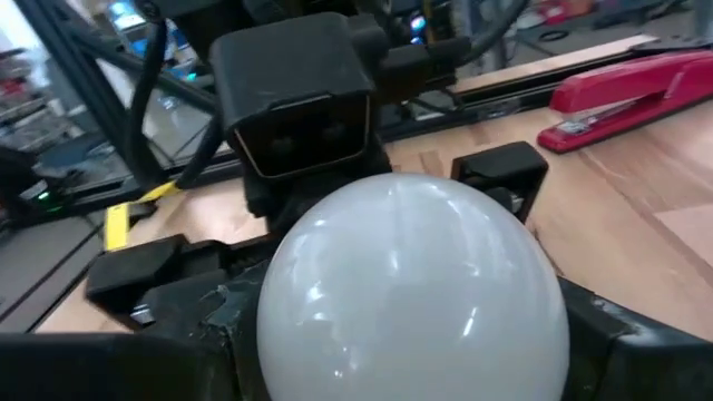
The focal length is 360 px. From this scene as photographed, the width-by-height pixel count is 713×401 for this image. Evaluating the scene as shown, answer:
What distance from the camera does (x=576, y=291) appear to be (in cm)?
7.6

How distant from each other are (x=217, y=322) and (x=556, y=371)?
5.8 centimetres

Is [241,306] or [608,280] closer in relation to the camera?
[241,306]

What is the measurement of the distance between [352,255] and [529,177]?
0.088 metres

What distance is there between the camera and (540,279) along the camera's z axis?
0.215 feet

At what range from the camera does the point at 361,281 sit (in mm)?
62

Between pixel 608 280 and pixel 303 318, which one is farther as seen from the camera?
pixel 608 280

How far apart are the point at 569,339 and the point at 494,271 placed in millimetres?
21

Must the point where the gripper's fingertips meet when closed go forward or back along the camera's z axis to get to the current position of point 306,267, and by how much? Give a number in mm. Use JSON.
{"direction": "back", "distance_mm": 42}

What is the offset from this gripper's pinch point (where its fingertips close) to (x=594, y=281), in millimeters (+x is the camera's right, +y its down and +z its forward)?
(108, 22, 73)

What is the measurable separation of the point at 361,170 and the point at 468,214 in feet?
0.265

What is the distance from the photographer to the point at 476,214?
70mm

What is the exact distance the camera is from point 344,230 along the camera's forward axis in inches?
2.71

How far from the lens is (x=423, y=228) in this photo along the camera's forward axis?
66 millimetres

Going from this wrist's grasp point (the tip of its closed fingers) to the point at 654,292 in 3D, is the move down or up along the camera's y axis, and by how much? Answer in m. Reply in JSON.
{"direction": "down", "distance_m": 0.025}

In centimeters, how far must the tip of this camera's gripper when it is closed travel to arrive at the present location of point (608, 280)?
13.6

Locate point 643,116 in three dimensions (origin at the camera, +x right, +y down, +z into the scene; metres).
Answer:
(0.213, -0.064, 0.270)

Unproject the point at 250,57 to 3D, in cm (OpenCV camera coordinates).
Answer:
(-3.8, -4.9, 12.2)

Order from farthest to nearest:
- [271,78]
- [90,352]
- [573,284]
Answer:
1. [271,78]
2. [573,284]
3. [90,352]

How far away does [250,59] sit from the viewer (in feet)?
0.397

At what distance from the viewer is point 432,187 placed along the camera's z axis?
0.074 meters

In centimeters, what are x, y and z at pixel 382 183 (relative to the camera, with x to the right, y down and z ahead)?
(0.5, -0.4, 7.7)

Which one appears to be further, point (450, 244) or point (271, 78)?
point (271, 78)

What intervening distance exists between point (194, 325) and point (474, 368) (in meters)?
0.046

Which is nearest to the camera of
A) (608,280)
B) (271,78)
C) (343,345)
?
(343,345)

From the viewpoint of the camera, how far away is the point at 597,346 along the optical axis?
0.061m
